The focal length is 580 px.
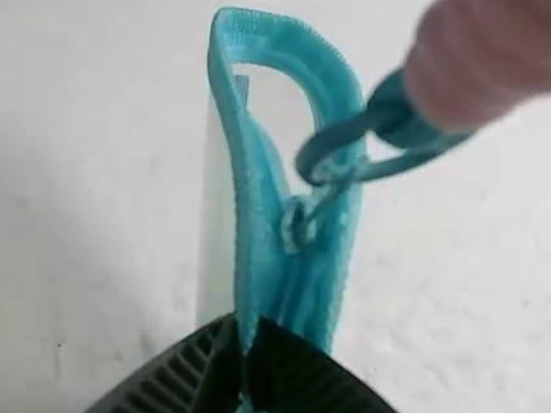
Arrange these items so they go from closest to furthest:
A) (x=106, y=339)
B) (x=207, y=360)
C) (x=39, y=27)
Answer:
(x=207, y=360) < (x=106, y=339) < (x=39, y=27)

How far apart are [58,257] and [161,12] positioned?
189mm

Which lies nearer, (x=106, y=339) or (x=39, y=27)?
(x=106, y=339)

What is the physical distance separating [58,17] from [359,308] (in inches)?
11.05

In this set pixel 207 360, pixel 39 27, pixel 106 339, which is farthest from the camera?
pixel 39 27

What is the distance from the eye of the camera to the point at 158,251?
1.108 feet

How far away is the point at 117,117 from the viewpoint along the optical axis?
37.2 centimetres

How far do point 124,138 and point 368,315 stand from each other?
18.5 centimetres

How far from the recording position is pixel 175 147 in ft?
1.20

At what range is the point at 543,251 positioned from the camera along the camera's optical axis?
0.36m

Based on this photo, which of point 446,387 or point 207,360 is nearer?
point 207,360

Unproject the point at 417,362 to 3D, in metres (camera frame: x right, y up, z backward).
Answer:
(0.079, -0.087, -0.325)

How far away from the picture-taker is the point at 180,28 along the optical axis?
0.41 meters

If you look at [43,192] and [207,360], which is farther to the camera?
[43,192]

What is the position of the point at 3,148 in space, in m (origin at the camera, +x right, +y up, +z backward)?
(-0.166, 0.035, -0.355)

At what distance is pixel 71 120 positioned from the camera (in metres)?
0.37

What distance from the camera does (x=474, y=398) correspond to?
0.32 m

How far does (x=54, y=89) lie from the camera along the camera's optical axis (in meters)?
0.38

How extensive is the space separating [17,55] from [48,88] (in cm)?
3.3

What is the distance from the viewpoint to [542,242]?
1.193 feet

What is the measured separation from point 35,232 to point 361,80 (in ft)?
0.76

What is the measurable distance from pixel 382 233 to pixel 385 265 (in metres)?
0.02

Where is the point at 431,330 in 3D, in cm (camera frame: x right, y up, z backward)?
(9.0, -7.1, -33.4)
